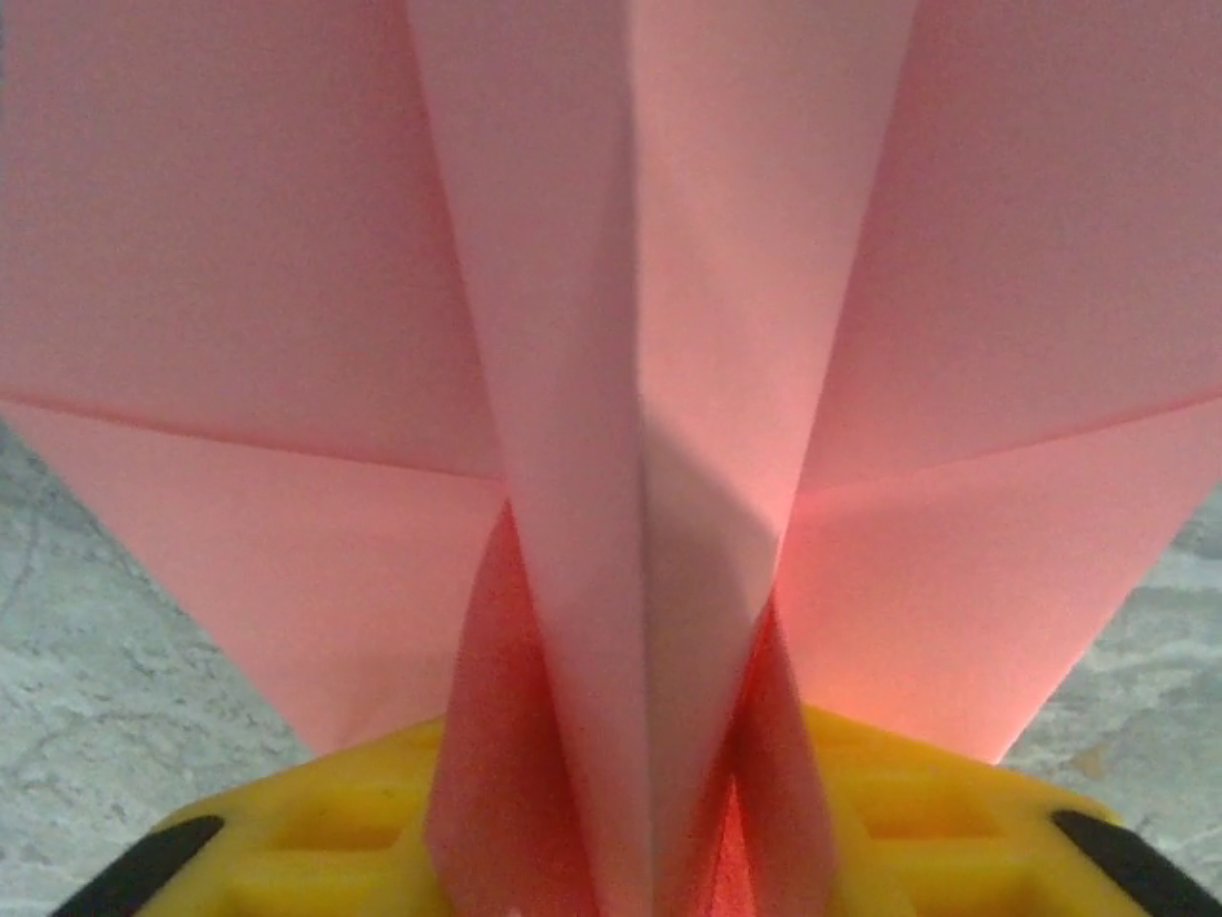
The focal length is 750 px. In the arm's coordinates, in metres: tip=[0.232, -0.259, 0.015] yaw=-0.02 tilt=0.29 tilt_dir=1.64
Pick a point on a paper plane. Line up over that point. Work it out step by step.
Paper plane: at (632, 383)
Spot straight below the gripper: (630, 741)
Error right in the image ≈ 0.000 m
Error up in the image ≈ 0.046 m
Image right, in the arm's axes = (cos(yaw), sin(yaw)) = (cos(-0.02), sin(-0.02)) = (1.000, -0.020)
Image up, in the arm's axes = (-sin(yaw), cos(yaw)) = (0.020, 1.000)
Move = error right · image right + error up · image up = 0.000 · (1.000, -0.020) + 0.046 · (0.020, 1.000) = (0.001, 0.046) m
New position = tip + move = (0.232, -0.259) + (0.001, 0.046) = (0.233, -0.213) m
Length of the move = √(0.001² + 0.046²) = 0.046 m
Lined up already (within 0.02 m)? 0.046 ≥ 0.02, so no
